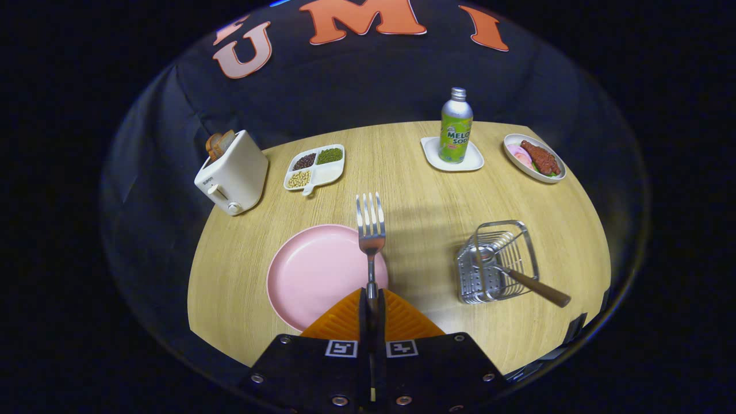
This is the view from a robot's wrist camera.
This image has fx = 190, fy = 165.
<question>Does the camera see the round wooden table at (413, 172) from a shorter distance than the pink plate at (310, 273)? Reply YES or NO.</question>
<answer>NO</answer>
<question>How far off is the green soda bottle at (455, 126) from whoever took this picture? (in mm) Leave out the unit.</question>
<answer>291</answer>
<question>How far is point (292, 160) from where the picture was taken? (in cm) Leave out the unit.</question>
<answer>47.9</answer>
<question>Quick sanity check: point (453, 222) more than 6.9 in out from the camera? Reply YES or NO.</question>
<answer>YES</answer>
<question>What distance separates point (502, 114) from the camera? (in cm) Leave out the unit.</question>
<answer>48.8</answer>
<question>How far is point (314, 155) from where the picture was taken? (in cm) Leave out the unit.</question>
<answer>47.6</answer>
